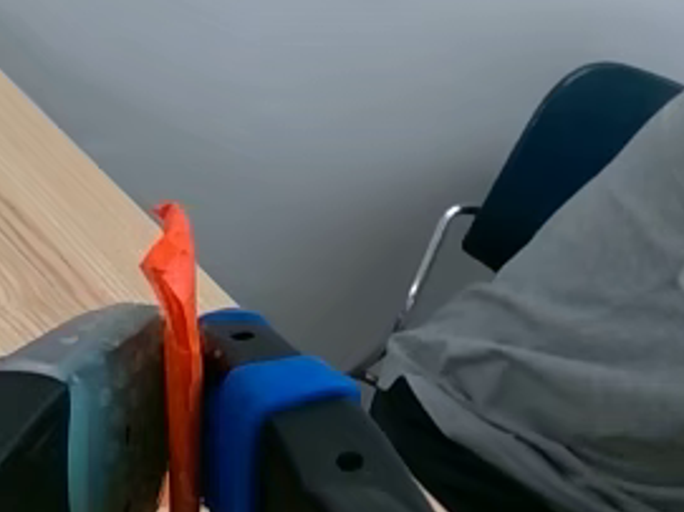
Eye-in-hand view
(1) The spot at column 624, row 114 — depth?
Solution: about 35.4 in
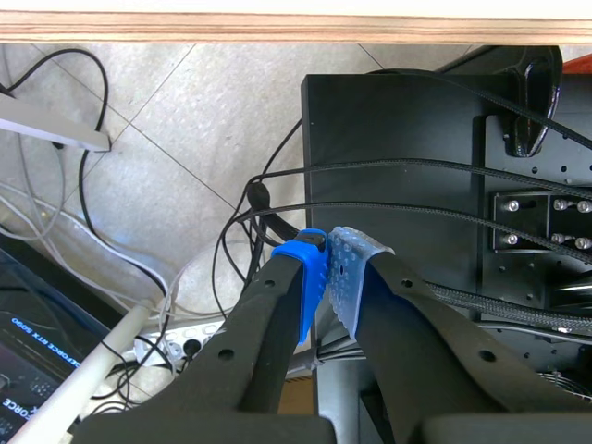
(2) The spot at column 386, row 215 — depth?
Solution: about 12.7 in
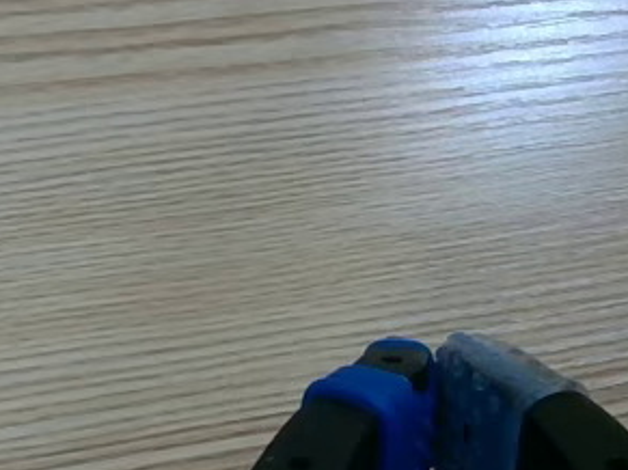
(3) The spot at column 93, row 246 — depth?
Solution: about 6.3 in
